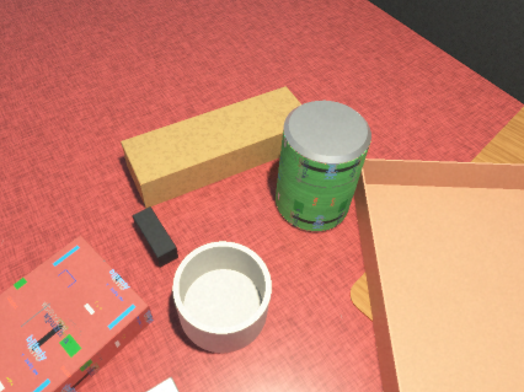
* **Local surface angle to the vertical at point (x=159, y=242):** 89°
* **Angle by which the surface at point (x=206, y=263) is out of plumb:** 1°
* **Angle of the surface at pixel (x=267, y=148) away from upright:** 0°
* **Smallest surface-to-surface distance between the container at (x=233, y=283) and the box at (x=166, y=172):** 8.8 cm
